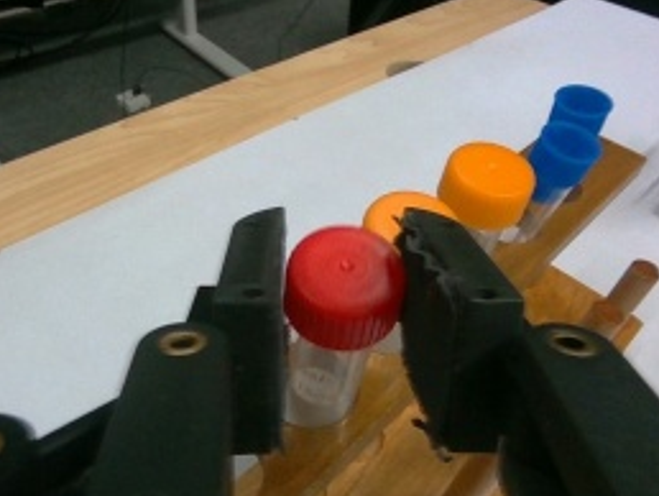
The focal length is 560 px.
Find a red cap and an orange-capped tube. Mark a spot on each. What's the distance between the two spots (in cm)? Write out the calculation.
Red cap: at (346, 269), depth ≈ 8.5 cm
Orange-capped tube: at (489, 177), depth ≈ 12.9 cm
Gap in the image plane ≈ 4.2 cm
Depth gap = 12.9 − 8.5 = 4.4 cm
Total distance = √(gap in the image plane² + depth gap²) = √(4.2² + 4.4²) = 6.1 cm
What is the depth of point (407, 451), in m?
0.194
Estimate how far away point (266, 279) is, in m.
0.079
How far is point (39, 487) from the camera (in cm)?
6.0
